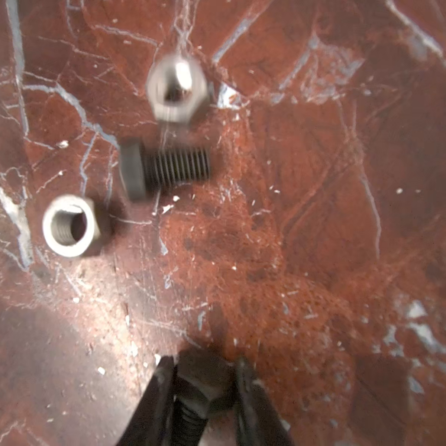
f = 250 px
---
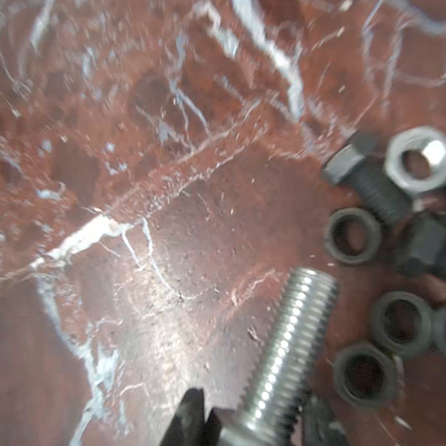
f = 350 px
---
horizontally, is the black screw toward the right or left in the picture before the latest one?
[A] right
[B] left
B

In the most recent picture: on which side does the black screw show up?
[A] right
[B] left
A

